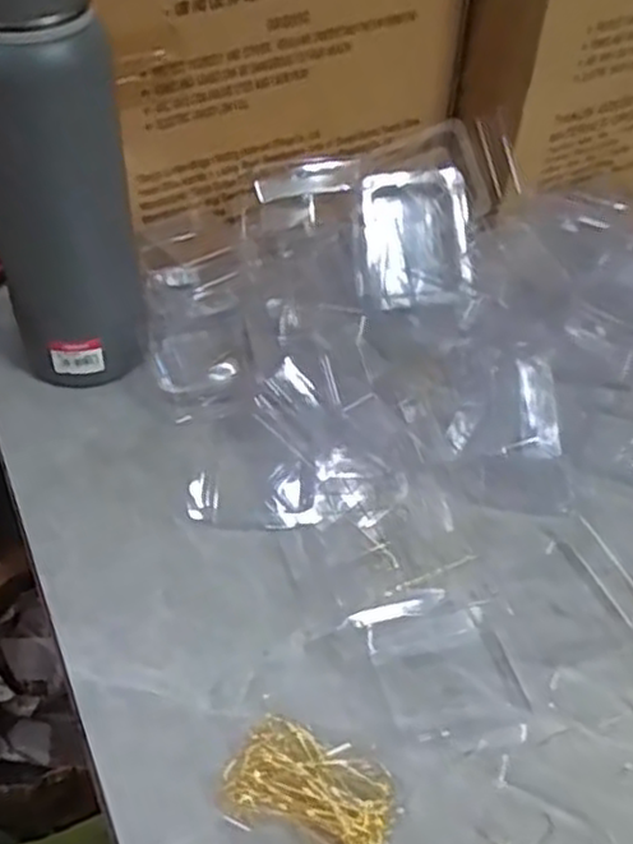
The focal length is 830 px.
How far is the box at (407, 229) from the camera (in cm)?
58.1
